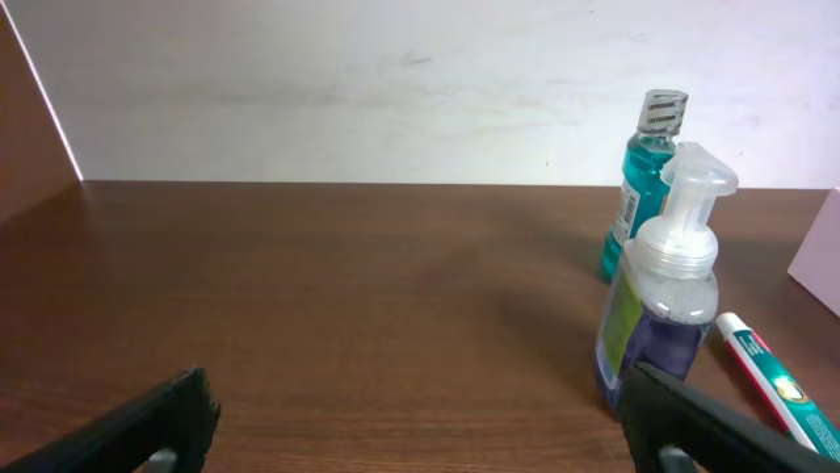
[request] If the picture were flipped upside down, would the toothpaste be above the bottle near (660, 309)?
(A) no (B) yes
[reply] B
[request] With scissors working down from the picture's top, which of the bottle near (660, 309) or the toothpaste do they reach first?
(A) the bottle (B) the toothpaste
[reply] A
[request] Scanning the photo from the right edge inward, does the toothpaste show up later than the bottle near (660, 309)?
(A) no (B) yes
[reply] A
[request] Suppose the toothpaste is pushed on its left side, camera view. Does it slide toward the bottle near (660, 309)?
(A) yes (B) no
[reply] B
